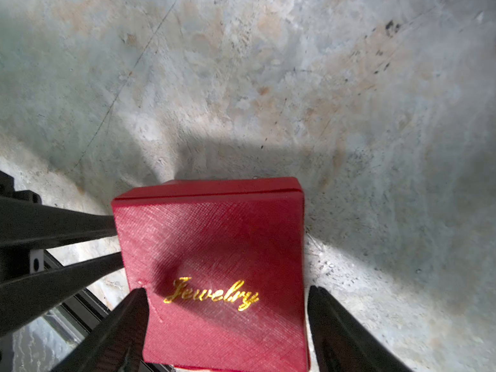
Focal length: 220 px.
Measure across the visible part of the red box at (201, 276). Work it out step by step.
True size ≈ 7.9 cm
Edges: (127, 279), (302, 274)
Apparent size = √((302 − 127)² + (279 − 274)²) = 175 px
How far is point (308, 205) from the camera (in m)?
0.12
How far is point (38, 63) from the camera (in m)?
0.17
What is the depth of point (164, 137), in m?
0.14
